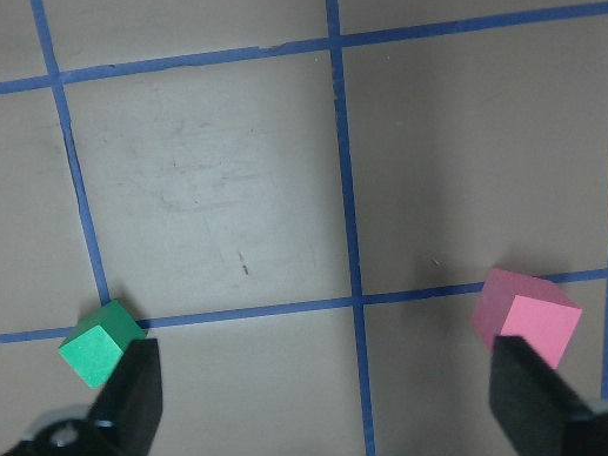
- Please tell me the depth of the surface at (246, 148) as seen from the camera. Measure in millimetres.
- 479 mm.
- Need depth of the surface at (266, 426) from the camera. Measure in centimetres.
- It's about 57.0 cm away.
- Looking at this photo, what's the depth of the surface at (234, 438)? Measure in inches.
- The surface at (234, 438) sits about 22.6 in away.
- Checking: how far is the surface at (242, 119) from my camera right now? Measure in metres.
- 0.471 m.
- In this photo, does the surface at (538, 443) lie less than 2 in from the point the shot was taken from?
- no
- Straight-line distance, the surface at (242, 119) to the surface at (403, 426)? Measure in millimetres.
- My estimate is 351 mm.
